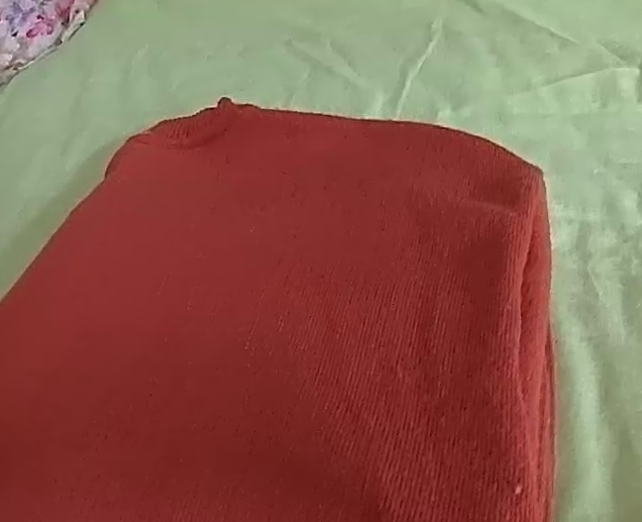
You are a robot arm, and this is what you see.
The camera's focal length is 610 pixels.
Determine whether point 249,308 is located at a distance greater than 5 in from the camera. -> yep
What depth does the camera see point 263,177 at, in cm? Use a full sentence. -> Point 263,177 sits 26.0 cm from the camera.
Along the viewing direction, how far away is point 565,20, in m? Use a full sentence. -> In camera coordinates, point 565,20 has a depth of 0.385 m.
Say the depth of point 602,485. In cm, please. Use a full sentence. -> The camera is separated from point 602,485 by 17.3 cm.
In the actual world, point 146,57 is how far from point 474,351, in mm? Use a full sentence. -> Going straight from point 146,57 to point 474,351 covers 417 mm.
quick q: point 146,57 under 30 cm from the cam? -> nope
